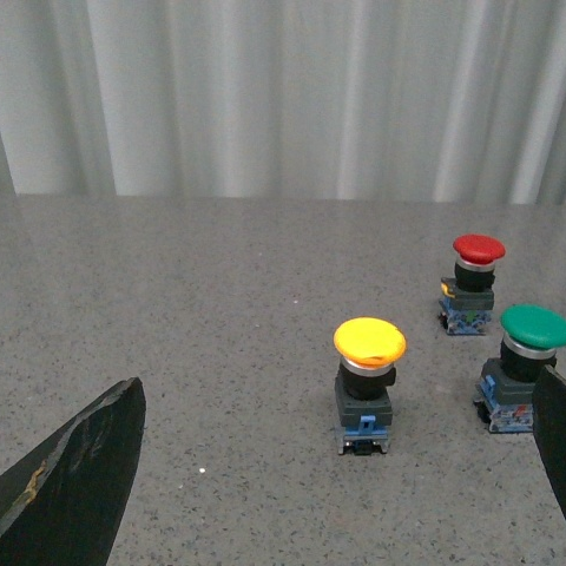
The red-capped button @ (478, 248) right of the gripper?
yes

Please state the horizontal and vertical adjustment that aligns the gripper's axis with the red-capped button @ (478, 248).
5.3in right; 3.2in down

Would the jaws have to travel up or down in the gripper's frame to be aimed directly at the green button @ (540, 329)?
down

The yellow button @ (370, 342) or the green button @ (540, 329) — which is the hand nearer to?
the yellow button

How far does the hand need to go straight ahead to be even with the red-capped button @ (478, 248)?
about 9.5in

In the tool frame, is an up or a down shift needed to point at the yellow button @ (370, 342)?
down

